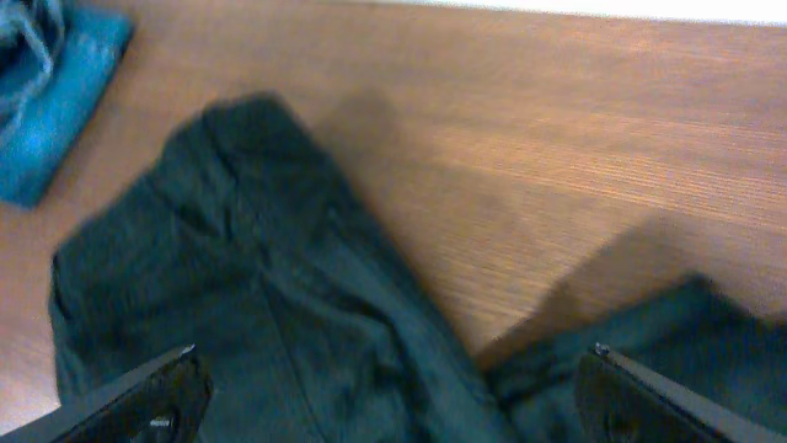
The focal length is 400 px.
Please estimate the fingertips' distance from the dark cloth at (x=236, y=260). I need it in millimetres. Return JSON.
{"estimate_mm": 208}
